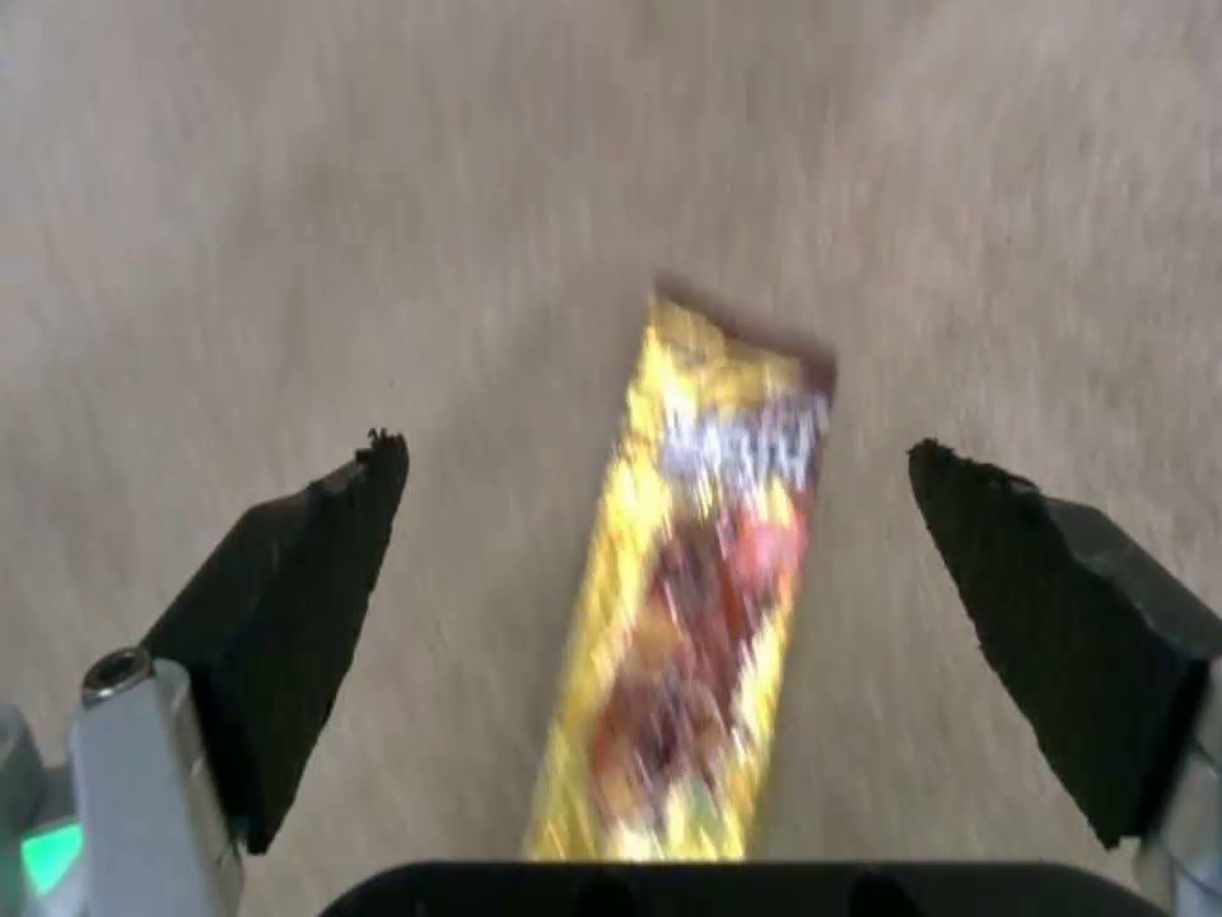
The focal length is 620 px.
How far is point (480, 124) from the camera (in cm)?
26.7
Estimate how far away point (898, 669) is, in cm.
21.6
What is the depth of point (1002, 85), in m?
0.272
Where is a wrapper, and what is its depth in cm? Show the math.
Position in the image: (660, 740)
Opposite edges: (587, 568), (791, 612)
Apparent span = √((791 - 587)² + (612 - 568)²) = 209 px
True span ≈ 7.2 cm
Depth = focal length × true span / apparent span = 620 × 7.2 / 209 = 21.4 cm
